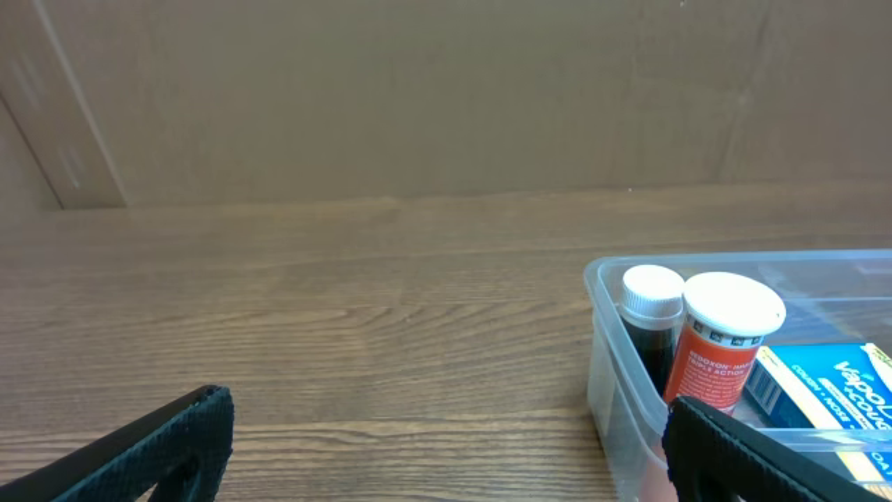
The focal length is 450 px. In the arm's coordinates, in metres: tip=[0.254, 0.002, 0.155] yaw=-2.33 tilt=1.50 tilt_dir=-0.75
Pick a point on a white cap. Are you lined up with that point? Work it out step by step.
White cap: pixel (651, 283)
Where the gripper would land if it went straight down: below the image
Offset right in the image: about 0.100 m
Offset up in the image: about 0.121 m
Image right, in the arm's axes = (cos(yaw), sin(yaw)) = (cos(-2.33), sin(-2.33)) = (-0.688, -0.725)
Image up, in the arm's axes = (-sin(yaw), cos(yaw)) = (0.725, -0.688)
Move = offset right * image right + offset up * image up = 0.100 * (-0.688, -0.725) + 0.121 * (0.725, -0.688) = (0.019, -0.156) m
Target = tip + move = (0.254, 0.002) + (0.019, -0.156) = (0.273, -0.154) m
Length of the move = sqrt(0.019^2 + (-0.156)^2) = 0.157 m
Lined up (within 0.02 m)? 0.157 >= 0.02, so no
